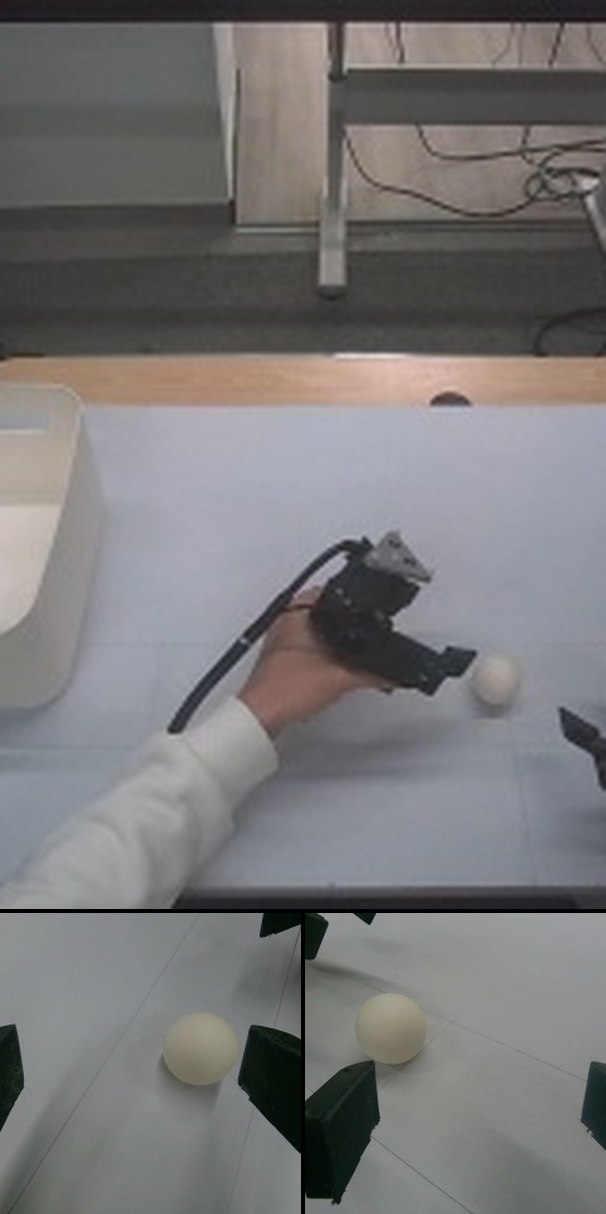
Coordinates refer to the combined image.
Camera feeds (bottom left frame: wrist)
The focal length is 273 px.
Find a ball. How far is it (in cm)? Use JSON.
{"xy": [202, 1047], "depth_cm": 13.4}
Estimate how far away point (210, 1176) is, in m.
0.141
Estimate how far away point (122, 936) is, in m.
0.214
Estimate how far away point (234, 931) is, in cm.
25.2
